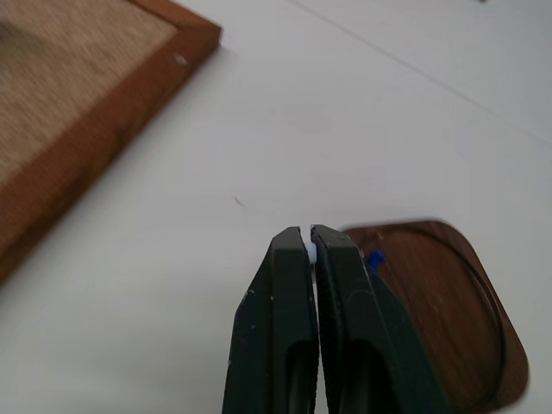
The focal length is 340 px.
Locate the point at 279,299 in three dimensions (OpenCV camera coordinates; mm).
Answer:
(2, 18, 65)

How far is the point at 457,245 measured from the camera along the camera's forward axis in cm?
18.7

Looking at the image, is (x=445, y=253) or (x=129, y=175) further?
(x=445, y=253)

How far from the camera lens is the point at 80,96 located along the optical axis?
154mm

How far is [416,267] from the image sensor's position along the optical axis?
167 mm

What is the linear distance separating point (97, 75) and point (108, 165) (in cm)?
4.7

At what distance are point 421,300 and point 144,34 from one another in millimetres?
201

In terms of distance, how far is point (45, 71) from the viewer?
156 millimetres

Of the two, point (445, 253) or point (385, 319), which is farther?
point (445, 253)

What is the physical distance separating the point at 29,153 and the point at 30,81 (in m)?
0.042

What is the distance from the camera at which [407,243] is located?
6.76 inches

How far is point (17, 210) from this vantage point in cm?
11.9

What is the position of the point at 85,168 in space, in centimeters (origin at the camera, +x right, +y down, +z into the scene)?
(-7.6, -1.6, 13.9)

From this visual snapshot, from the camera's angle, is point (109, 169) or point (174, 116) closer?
point (109, 169)

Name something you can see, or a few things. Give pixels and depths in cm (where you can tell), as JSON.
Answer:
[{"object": "pale pushpin", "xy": [309, 250]}, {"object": "brown tray", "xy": [448, 301], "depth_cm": 16.4}, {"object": "blue pin", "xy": [374, 258]}]

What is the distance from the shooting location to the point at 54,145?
138 millimetres

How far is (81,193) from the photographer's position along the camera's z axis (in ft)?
0.468

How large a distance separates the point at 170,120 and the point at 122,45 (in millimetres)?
48
